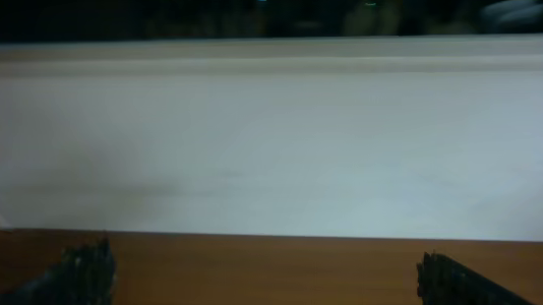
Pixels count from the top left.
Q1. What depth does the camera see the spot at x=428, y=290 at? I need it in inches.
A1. About 3.7 in

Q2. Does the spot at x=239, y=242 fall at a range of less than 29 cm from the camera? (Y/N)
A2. N

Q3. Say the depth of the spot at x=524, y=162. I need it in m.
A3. About 0.525 m

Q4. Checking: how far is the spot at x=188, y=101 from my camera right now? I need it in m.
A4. About 0.493 m

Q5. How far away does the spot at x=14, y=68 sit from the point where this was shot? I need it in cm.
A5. About 48.0 cm

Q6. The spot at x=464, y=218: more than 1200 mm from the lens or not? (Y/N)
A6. N

